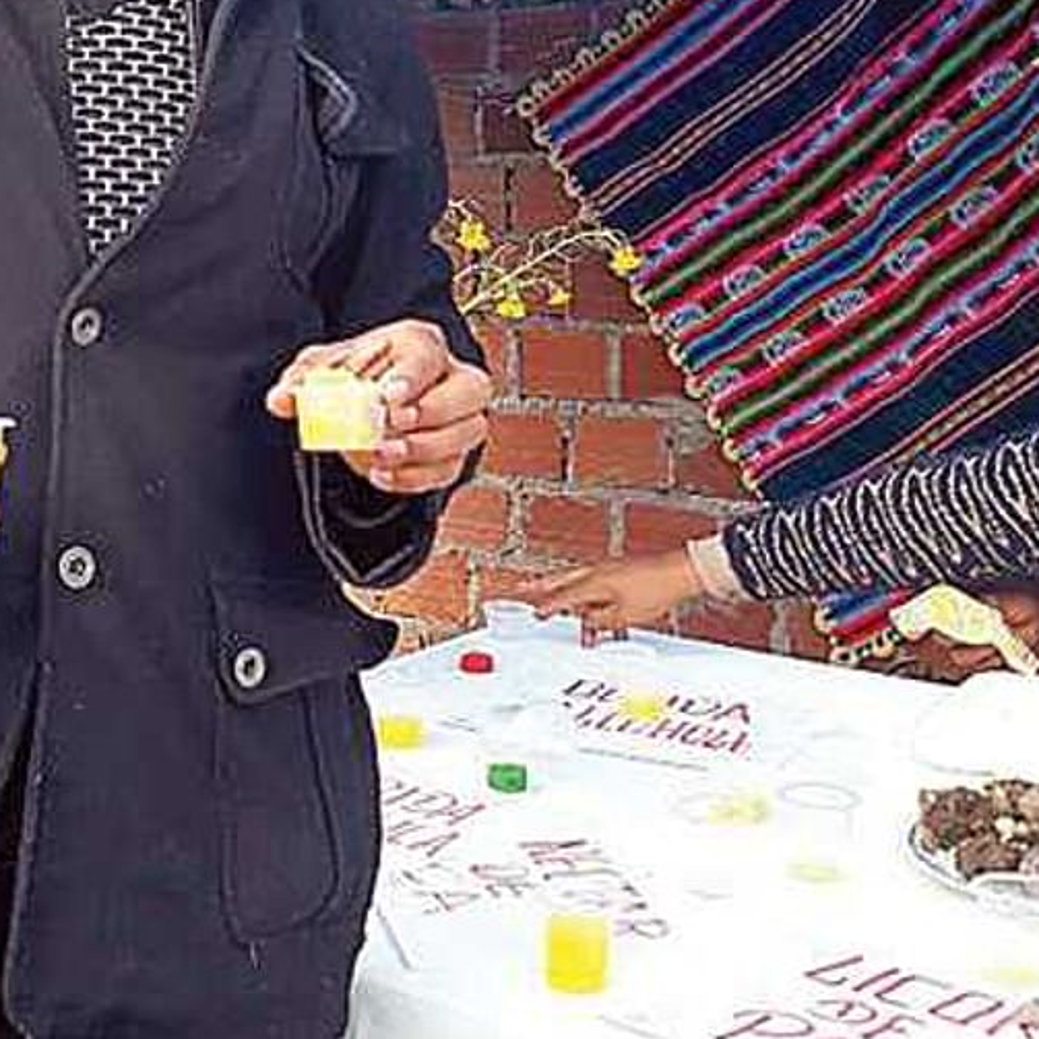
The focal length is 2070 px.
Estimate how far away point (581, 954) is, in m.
1.752
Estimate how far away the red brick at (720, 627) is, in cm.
383.8
